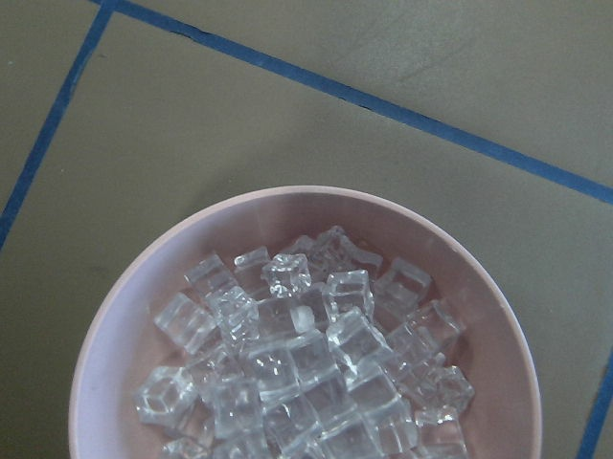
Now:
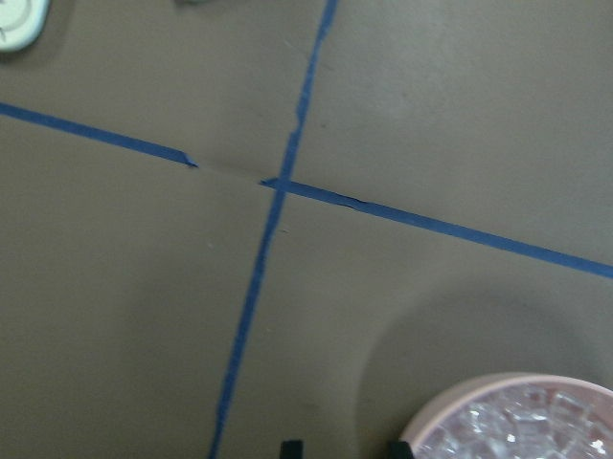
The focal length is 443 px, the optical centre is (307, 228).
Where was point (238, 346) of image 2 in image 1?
[22, 186]
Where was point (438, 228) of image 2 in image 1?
[290, 75]
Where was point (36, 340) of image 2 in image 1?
out of view
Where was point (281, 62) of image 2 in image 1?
out of view
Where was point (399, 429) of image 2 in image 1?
hidden
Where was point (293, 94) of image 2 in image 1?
out of view
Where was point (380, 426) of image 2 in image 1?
hidden
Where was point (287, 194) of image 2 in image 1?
[114, 13]
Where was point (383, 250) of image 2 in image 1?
[219, 93]
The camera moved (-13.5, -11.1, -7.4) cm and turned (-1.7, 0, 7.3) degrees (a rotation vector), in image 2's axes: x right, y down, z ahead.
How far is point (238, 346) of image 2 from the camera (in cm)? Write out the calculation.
In image 1: (22, 186)
Lens distortion: small
Corrected for the turn = (22, 186) rotated by (1.7, 0, -7.3) degrees = (18, 209)
Disparity in x = 18 - 238 = -220 px
Pixels from centre = 18 - 307 = -289 px
Depth = (focal length * move right - pixels from centre * move ahead) / disparity = (443 * (-13.5) - (-289) * (-7.4)) / (-220) = (-5980.5 - 2138.6) / (-220) = -8119.1 / (-220) = 36.9 cm
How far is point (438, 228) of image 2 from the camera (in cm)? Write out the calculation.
In image 1: (290, 75)
Lens distortion: small
Corrected for the turn = (290, 75) rotated by (1.7, 0, -7.3) degrees = (269, 64)
Disparity in x = 269 - 438 = -169 px
Pixels from centre = 269 - 307 = -38 px
Depth = (focal length * move right - pixels from centre * move ahead) / disparity = (443 * (-13.5) - (-38) * (-7.4)) / (-169) = (-5980.5 - 281.2) / (-169) = -6261.7 / (-169) = 37.1 cm
